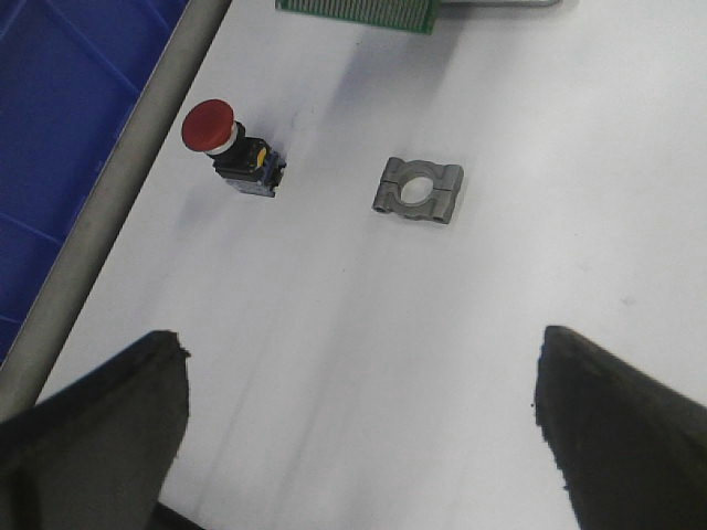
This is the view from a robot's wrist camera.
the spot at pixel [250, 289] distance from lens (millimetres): 382
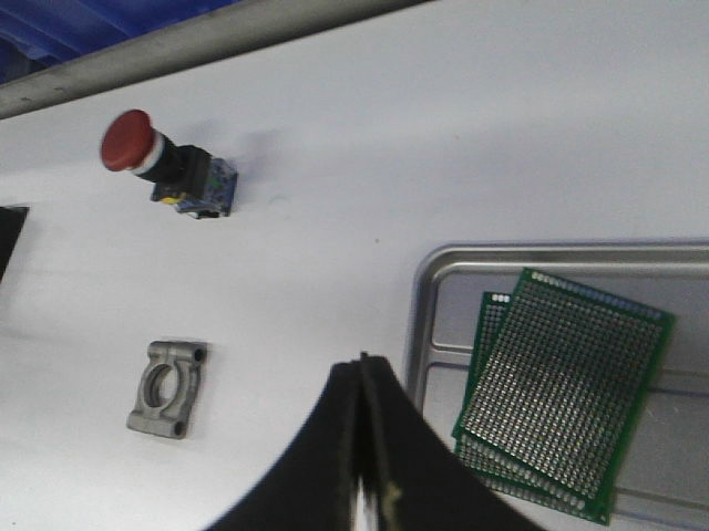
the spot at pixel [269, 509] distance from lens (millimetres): 66
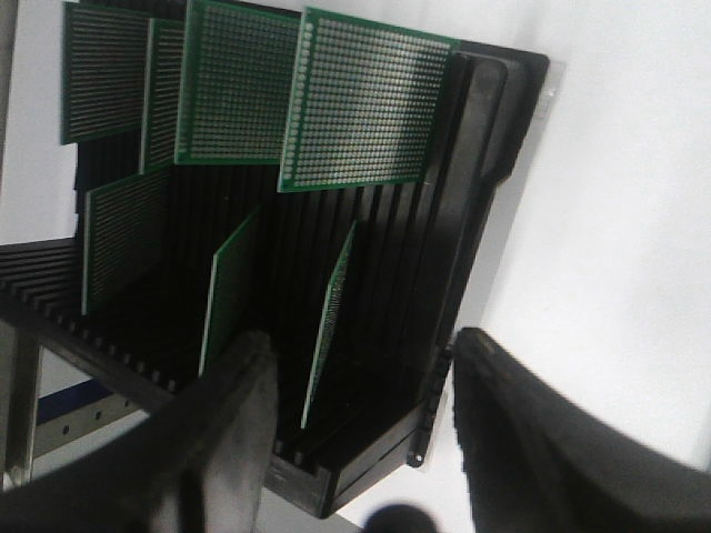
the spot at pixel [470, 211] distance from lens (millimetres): 230
